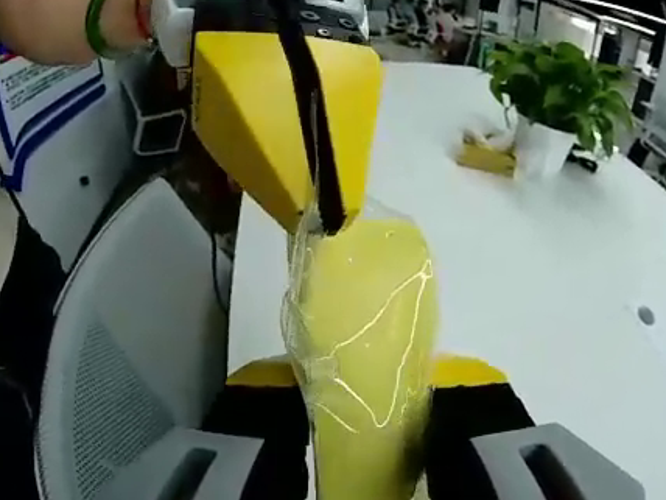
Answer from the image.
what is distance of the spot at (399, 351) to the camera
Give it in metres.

0.075m

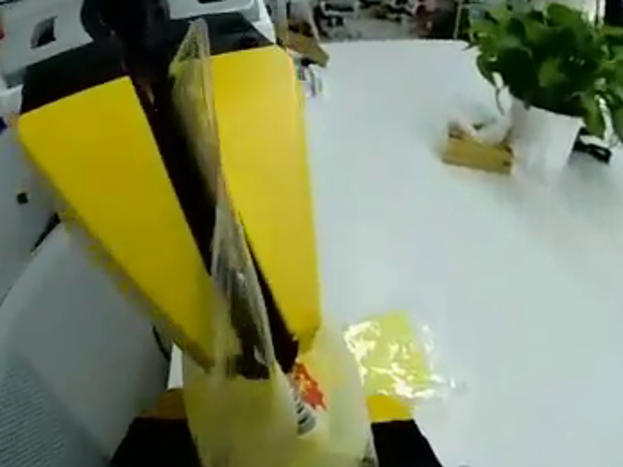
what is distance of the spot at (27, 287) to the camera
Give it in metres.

0.272m

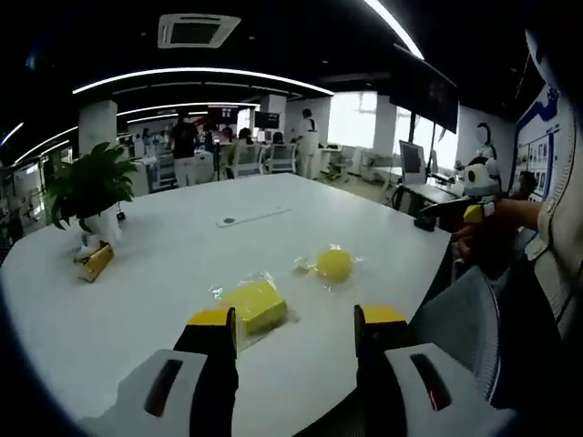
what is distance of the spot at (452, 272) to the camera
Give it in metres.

0.743m

